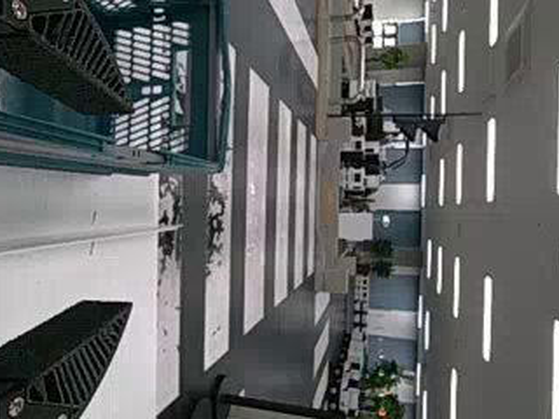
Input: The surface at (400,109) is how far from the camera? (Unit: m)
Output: 14.05 m or so.
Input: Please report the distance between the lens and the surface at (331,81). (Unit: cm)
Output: Maybe 727 cm.
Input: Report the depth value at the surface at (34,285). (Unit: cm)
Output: Depth: 37 cm.
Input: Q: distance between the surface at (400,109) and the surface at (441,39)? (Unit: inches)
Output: Approximately 139 in.
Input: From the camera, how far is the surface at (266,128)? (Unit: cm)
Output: I'd say 362 cm.
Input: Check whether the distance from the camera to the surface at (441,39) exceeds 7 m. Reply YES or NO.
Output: YES
